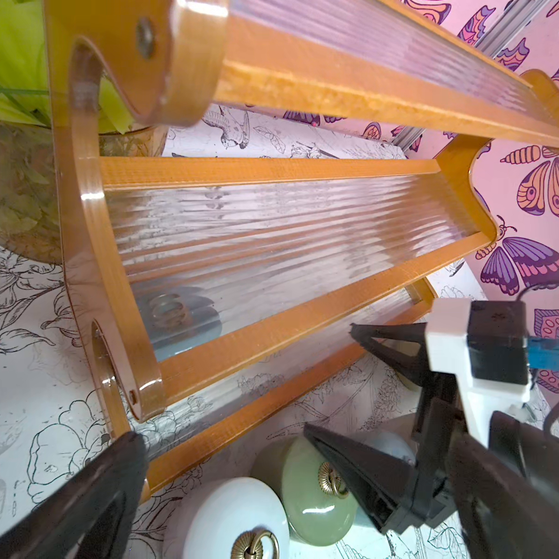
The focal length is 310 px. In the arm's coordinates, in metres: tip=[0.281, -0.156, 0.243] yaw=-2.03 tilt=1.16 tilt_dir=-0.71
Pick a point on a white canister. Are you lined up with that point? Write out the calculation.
White canister: at (232, 517)
Spot straight below the gripper: (162, 490)
Gap right in the picture: about 0.035 m
Gap up in the picture: about -0.016 m
Picture right, in the arm's axes = (cos(yaw), sin(yaw)) = (cos(-2.03), sin(-2.03)) = (-0.443, -0.896)
Picture up, in the arm's axes = (-sin(yaw), cos(yaw)) = (0.896, -0.443)
Move = gap right * picture right + gap up * picture up = 0.035 * (-0.443, -0.896) + (-0.016) * (0.896, -0.443) = (-0.030, -0.024) m
Target = tip + move = (0.281, -0.156) + (-0.030, -0.024) = (0.251, -0.180) m
Distance to move = sqrt((-0.030)^2 + (-0.024)^2) = 0.038 m
Lined up (within 0.02 m)? 0.038 >= 0.02, so no
